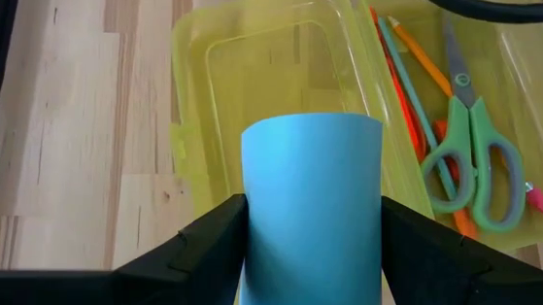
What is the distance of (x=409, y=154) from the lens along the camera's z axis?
0.785 ft

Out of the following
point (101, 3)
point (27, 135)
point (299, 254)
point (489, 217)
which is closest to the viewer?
point (299, 254)

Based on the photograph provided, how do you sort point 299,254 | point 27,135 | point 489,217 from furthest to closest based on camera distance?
point 27,135, point 489,217, point 299,254

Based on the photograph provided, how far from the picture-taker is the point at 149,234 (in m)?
0.224

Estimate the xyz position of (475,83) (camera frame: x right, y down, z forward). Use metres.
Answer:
(0.173, -0.059, 0.257)

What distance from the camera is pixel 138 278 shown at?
0.135 feet

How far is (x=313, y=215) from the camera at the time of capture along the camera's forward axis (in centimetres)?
8.2

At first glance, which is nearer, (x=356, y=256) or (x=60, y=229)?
(x=356, y=256)

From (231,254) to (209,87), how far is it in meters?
0.188

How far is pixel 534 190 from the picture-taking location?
0.223 meters

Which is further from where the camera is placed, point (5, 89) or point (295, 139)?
point (5, 89)

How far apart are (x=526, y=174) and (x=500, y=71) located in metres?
0.090

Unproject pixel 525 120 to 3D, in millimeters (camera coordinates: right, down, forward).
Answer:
(212, -26, 250)

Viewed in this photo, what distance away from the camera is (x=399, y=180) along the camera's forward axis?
0.773 ft

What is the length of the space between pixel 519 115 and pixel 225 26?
0.256 m

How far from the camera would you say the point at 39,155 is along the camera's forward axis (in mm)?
236

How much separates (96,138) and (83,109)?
0.086 feet

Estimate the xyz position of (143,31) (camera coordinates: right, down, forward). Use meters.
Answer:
(-0.105, -0.099, 0.262)

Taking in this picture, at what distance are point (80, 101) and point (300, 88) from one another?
170mm

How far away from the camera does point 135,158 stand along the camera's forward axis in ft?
0.778

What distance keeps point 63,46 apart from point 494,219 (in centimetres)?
36.3

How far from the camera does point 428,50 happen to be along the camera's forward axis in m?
0.264

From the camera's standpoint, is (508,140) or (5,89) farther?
(5,89)
